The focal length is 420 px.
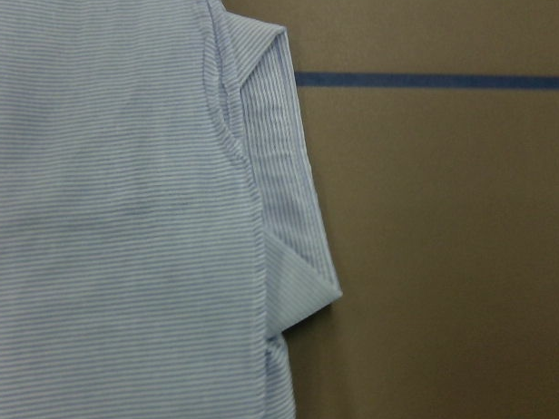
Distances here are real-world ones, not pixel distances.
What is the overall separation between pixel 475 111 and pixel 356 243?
114 mm

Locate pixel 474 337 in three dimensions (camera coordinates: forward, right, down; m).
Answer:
(0.227, 0.105, 0.069)

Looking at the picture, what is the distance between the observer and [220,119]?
8.68 inches

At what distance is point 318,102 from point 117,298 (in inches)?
6.03

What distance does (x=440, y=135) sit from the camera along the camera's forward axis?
0.251 meters

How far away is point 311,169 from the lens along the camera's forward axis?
0.239 metres

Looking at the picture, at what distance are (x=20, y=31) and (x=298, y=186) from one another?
0.176m

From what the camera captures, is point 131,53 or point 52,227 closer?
point 52,227

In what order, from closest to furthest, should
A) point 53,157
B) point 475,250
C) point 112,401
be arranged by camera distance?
point 112,401
point 53,157
point 475,250

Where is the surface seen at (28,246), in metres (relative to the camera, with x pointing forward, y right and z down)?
(0.204, -0.123, 0.018)

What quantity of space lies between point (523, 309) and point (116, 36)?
0.273m

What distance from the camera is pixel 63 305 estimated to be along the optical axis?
7.89 inches

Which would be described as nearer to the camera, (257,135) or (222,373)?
(222,373)

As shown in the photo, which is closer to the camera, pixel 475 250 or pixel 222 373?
pixel 222 373

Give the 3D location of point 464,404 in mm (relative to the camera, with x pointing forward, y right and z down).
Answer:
(219, 96, 102)

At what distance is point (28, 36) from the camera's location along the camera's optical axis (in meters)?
0.231

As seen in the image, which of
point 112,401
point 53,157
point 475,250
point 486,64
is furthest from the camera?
point 486,64

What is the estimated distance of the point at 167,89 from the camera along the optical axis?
0.227 metres

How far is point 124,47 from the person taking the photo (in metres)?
0.233

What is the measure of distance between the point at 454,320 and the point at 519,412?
5.7 cm

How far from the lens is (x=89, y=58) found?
0.232m

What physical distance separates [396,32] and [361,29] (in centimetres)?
2.2

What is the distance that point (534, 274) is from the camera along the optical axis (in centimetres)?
23.8
